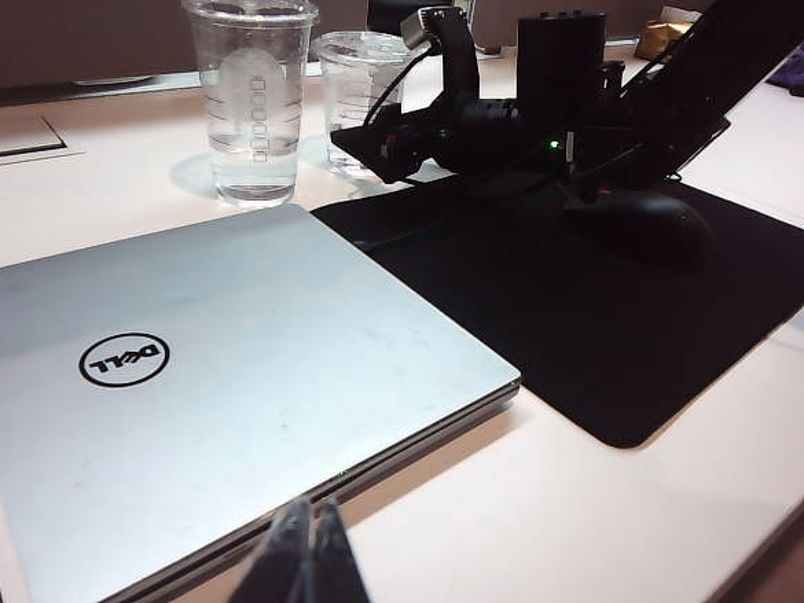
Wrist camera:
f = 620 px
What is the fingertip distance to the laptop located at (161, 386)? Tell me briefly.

Estimated at 21.4 cm.

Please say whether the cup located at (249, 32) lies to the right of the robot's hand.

No.

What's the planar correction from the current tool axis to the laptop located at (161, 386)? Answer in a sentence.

Go 9.1 cm left and 10.6 cm down.

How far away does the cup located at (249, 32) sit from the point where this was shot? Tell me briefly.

Around 41.4 cm.

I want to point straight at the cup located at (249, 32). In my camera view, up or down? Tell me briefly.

Up in the wrist-cam view.

